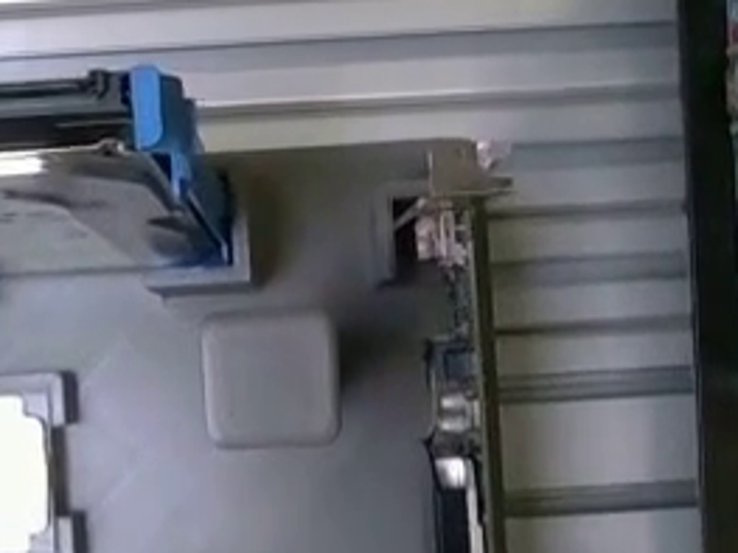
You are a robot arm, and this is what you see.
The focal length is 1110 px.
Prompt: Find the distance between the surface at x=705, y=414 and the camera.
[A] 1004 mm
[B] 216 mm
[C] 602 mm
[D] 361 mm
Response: [D] 361 mm

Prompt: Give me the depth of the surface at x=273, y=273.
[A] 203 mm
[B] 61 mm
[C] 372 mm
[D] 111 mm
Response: [C] 372 mm

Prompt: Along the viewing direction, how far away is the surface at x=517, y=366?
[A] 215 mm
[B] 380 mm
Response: [B] 380 mm

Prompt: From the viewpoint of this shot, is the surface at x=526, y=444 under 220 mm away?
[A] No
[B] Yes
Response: [A] No

